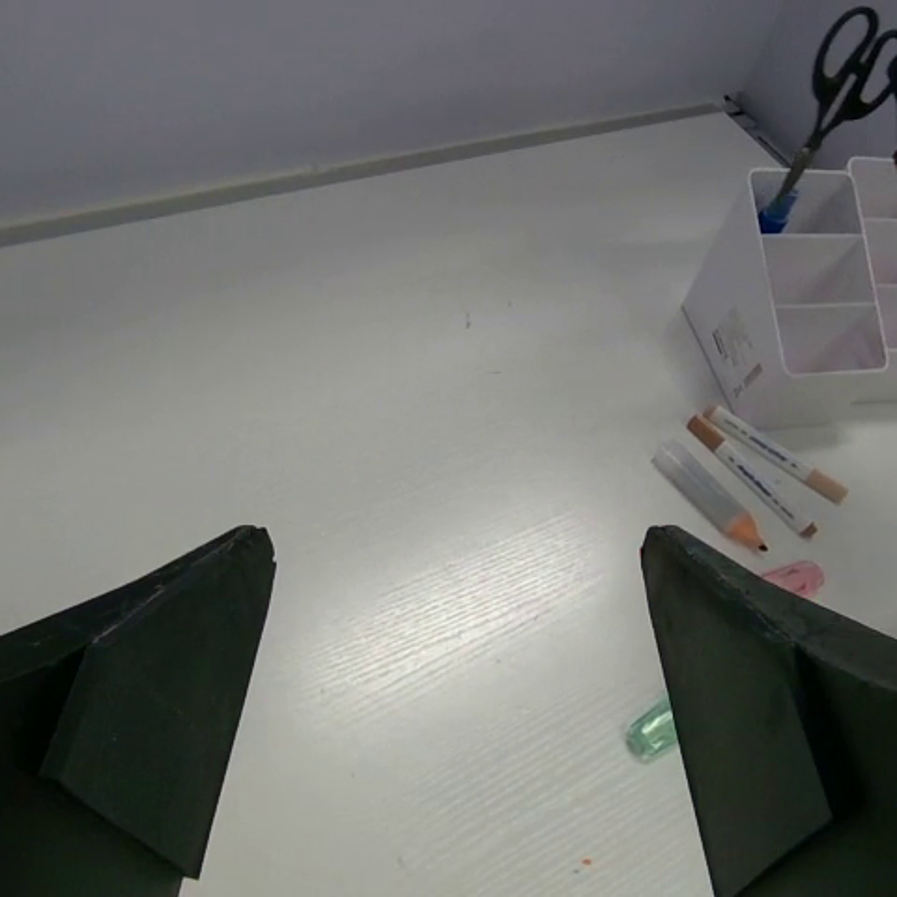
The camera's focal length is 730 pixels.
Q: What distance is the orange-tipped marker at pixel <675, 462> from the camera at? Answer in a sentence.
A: The orange-tipped marker at pixel <675, 462> sits about 53.8 centimetres away.
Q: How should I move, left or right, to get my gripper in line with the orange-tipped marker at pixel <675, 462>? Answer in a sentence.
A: For the orange-tipped marker at pixel <675, 462>, it's right.
